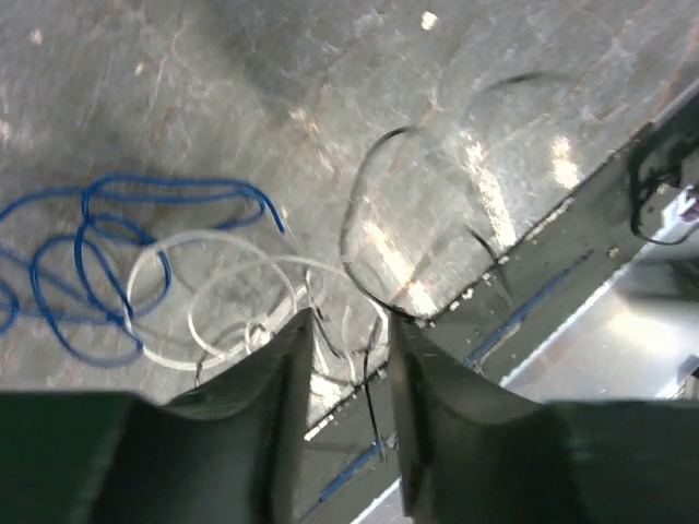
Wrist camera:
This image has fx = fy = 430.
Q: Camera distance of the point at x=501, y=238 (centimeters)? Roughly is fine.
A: 26 cm
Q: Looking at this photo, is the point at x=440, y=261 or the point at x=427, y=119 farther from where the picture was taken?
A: the point at x=440, y=261
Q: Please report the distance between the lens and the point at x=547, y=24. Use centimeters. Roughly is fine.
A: 21 cm
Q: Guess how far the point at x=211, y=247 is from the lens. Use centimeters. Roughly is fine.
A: 17 cm
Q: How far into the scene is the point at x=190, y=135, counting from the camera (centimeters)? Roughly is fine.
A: 15 cm
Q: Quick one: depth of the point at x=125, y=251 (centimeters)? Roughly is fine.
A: 16 cm
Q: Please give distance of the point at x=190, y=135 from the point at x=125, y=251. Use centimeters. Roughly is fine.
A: 5 cm
